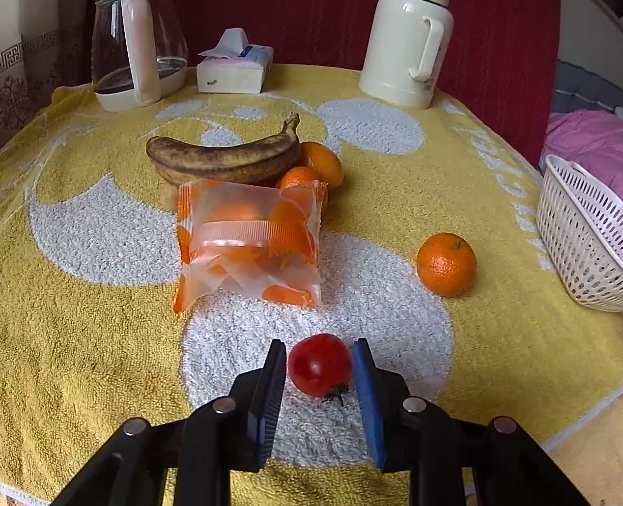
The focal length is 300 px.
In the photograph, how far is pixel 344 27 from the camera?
2.382 feet

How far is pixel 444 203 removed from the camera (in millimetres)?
248

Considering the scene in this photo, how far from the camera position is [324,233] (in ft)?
0.672

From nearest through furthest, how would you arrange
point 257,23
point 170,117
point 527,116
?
point 170,117
point 257,23
point 527,116

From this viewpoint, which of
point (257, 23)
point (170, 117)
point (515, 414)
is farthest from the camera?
point (257, 23)

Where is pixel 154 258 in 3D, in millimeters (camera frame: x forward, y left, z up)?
(175, 100, -2)

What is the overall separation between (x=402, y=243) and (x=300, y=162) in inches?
3.62

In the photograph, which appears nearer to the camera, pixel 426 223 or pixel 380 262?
pixel 380 262

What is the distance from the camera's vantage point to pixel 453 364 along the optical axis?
0.147 meters

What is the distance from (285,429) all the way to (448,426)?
7.9 centimetres

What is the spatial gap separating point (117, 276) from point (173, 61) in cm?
36.2

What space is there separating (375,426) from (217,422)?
41mm

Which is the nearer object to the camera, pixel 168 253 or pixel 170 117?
pixel 168 253

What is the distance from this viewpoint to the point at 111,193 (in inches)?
8.36

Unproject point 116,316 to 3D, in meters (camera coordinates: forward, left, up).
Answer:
(0.144, 0.112, -0.034)

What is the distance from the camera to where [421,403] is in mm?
73

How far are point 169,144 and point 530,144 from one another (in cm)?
130.2

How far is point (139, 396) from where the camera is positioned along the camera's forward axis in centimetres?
11.5

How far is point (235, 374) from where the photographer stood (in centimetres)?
13.6

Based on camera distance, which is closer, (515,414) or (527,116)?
(515,414)

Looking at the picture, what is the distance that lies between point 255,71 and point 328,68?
0.191m

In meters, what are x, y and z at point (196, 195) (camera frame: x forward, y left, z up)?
(0.161, 0.065, 0.033)

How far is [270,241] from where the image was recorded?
13.6 cm
